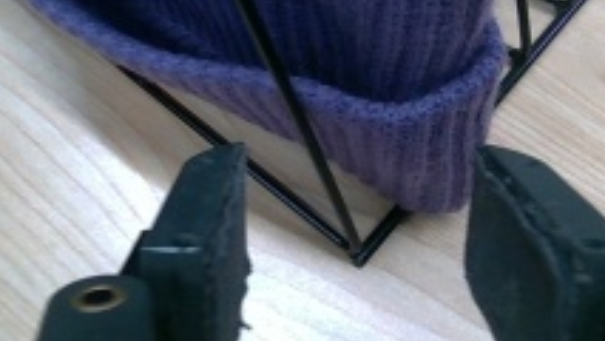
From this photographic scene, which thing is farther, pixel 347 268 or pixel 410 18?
pixel 347 268

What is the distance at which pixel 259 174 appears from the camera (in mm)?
195

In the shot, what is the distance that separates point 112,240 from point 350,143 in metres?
0.085

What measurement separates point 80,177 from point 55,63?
0.048 metres

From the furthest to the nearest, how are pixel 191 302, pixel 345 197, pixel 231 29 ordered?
pixel 345 197, pixel 231 29, pixel 191 302

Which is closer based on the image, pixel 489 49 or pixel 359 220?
pixel 489 49

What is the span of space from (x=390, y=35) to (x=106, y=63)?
5.39 inches

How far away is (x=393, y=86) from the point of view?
128 mm

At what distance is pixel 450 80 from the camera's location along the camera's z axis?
4.91 inches

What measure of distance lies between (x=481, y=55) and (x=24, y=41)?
16.9 centimetres

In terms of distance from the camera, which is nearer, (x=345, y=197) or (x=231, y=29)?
(x=231, y=29)

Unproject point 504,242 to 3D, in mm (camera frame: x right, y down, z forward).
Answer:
(27, 10, 84)

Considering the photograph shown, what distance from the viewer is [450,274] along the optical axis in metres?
0.182

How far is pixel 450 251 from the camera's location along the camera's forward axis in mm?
185

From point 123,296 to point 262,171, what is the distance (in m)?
0.128

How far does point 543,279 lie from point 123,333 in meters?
0.048

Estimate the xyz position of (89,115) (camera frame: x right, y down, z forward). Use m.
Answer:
(-0.071, -0.019, 0.207)

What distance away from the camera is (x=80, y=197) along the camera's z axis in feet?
0.633

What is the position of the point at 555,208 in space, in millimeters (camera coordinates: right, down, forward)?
(32, 5, 78)

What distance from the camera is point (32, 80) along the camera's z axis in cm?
21.3

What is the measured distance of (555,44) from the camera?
0.221 metres

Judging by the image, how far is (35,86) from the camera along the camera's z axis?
212 millimetres

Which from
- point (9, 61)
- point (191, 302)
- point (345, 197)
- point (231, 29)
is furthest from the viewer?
point (9, 61)
